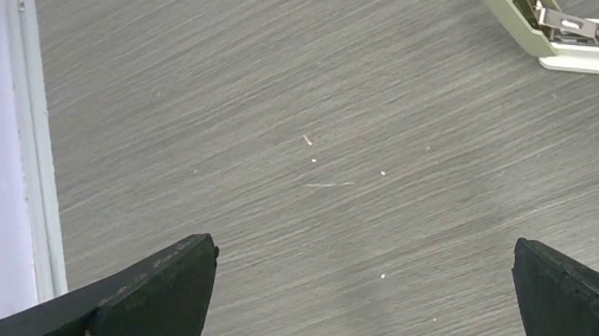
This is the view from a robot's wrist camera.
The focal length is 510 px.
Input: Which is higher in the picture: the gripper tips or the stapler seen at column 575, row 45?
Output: In the picture, the stapler seen at column 575, row 45 appears higher than the gripper tips.
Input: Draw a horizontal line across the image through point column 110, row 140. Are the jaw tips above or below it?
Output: The jaw tips appear below point column 110, row 140 in the image.
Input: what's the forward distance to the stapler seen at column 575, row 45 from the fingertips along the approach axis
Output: 19.0cm more.
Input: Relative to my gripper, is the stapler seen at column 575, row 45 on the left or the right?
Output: Right, I think.
